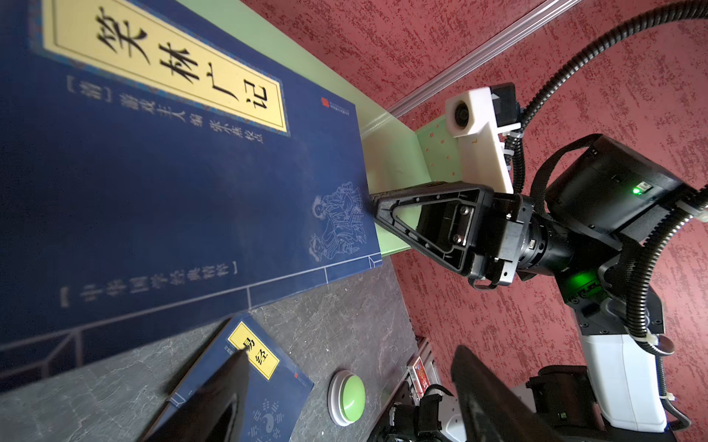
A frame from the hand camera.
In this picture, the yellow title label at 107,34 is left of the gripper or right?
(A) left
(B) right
A
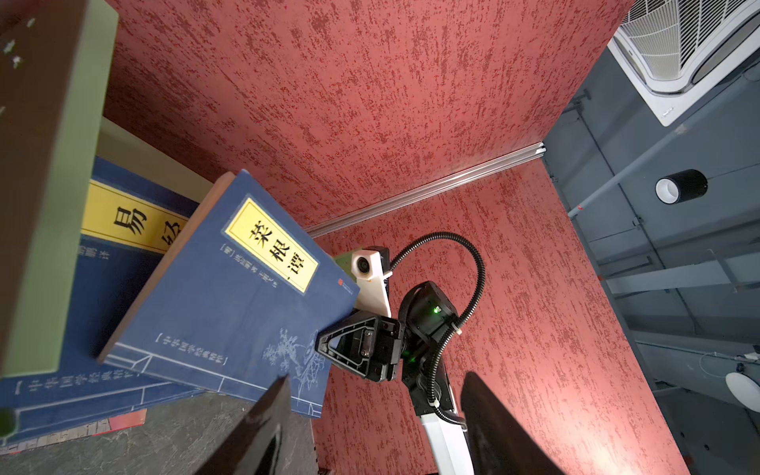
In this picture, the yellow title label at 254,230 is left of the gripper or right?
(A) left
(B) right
A
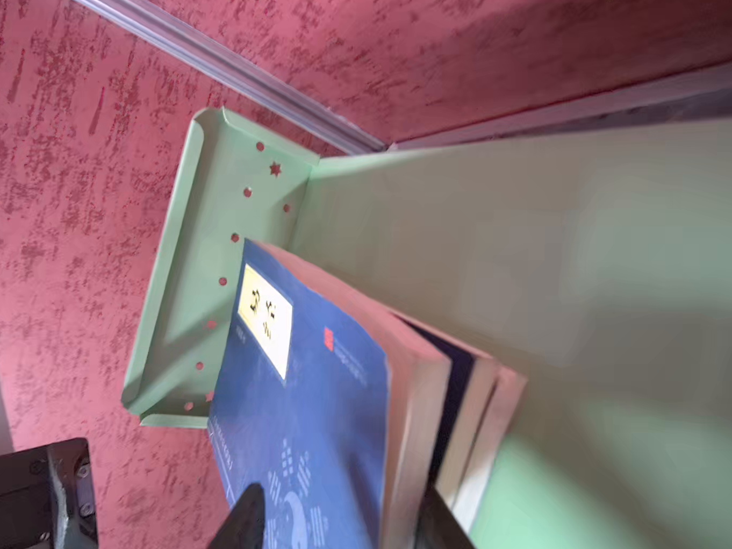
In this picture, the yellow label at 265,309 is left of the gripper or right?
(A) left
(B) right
A
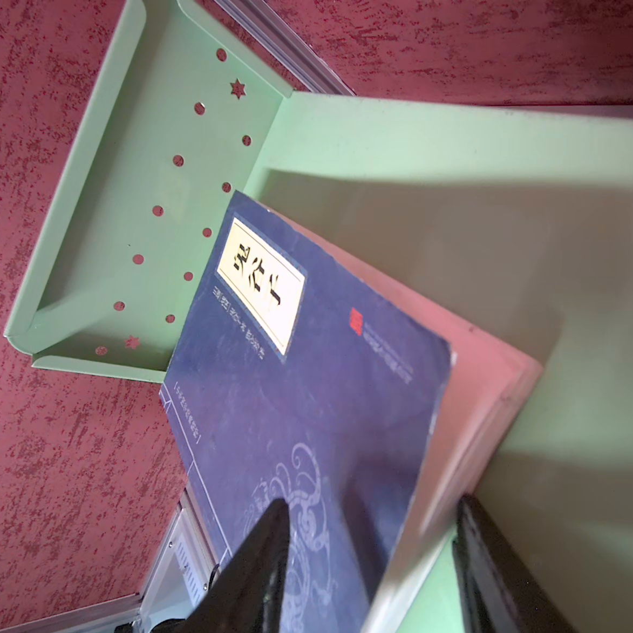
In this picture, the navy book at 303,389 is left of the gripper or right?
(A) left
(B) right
A
